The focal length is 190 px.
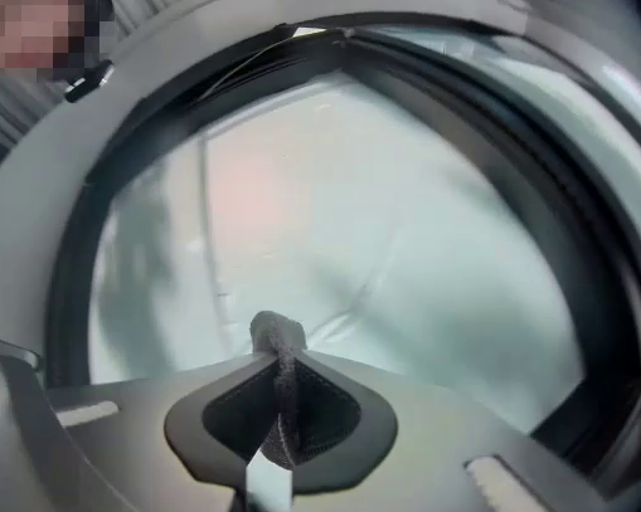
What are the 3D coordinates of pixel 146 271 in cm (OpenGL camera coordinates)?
(-30.2, -2.6, -25.1)

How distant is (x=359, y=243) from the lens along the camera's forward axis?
0.203m

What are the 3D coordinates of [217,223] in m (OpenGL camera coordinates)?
(-0.151, 0.050, -0.253)

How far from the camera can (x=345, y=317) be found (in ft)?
0.580

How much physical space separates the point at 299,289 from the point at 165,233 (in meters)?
0.276

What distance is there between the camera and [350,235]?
0.682 ft

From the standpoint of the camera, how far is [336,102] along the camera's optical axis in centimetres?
32.4

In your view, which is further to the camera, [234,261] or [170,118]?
[170,118]

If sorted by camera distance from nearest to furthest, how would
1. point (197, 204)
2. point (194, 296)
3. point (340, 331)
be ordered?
point (340, 331) → point (194, 296) → point (197, 204)

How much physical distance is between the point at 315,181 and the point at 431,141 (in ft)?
0.607

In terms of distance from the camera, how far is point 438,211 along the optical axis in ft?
0.657

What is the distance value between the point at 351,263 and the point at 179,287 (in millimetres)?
237

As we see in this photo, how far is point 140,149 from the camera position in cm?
31.9

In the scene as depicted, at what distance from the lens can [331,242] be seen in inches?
8.23

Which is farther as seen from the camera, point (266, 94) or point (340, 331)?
point (266, 94)

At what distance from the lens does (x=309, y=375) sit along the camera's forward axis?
0.268ft

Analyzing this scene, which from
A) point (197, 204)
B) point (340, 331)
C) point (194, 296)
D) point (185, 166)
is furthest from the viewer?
point (185, 166)

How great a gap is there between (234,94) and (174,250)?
401mm

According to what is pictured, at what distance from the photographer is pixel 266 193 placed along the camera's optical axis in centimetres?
25.6

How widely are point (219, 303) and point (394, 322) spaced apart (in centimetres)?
19.3

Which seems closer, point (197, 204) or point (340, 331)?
point (340, 331)

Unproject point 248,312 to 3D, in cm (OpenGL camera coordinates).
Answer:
(-7.8, -6.3, -19.4)

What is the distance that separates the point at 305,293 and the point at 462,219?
0.192m
